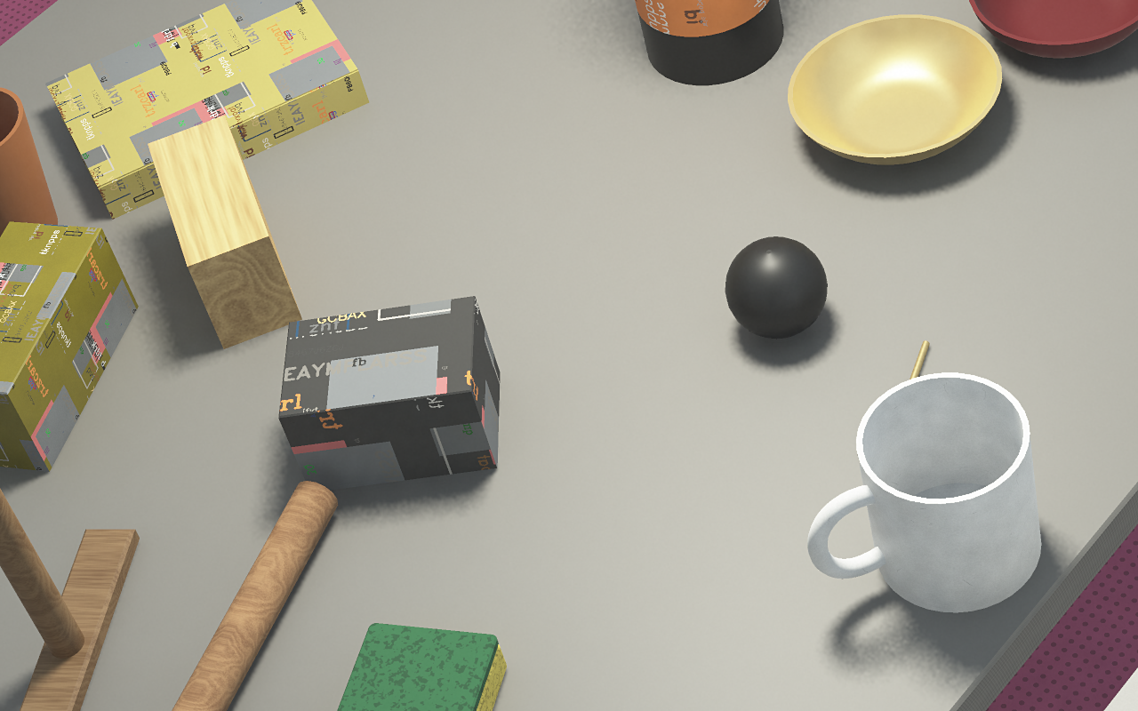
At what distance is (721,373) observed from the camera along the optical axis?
1396 millimetres

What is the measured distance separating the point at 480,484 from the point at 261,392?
0.16 m

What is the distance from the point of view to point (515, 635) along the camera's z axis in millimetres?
1300

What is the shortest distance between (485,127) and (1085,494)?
1.584ft

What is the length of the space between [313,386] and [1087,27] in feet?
1.74

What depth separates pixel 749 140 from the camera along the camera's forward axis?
4.993ft

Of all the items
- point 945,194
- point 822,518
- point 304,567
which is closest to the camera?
point 822,518

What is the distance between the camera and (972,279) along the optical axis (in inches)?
55.36

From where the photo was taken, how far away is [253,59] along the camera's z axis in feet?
5.34

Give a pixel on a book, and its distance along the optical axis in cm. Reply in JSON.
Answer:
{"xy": [203, 80], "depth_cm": 162.5}

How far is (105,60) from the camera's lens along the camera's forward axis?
166.0 cm

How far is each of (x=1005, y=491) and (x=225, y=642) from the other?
0.41 m

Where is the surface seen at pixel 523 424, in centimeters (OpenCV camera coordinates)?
(-2.6, 3.8, 140.0)

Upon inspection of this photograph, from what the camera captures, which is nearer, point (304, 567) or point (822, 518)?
point (822, 518)

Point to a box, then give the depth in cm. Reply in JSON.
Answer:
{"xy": [54, 333], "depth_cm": 144.1}

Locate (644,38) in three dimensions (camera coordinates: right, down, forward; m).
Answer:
(0.047, -0.200, 1.580)

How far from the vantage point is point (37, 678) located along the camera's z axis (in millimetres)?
1329

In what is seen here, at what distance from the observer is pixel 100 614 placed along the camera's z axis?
135.1cm
